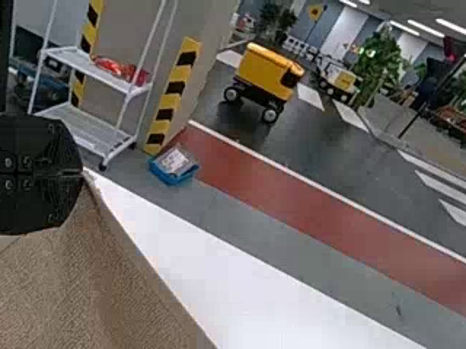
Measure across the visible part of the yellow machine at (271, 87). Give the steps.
True size ≈ 68.7 cm
Endpoints: (238, 71), (290, 97)
Size in pixels = √((290 − 238)² + (97 − 71)²) = 58 px
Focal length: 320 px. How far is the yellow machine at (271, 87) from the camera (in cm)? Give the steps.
Distance from the camera = focal length × true size / size in pixels = 320 × 68.7 / 58 = 379.0 cm
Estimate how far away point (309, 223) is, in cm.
224.4
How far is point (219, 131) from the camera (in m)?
3.074
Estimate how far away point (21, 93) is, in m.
2.245
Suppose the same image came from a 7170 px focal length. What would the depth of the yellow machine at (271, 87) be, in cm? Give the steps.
Distance from the camera = focal length × true size / size in pixels = 7170 × 68.7 / 58 = 8492.7 cm
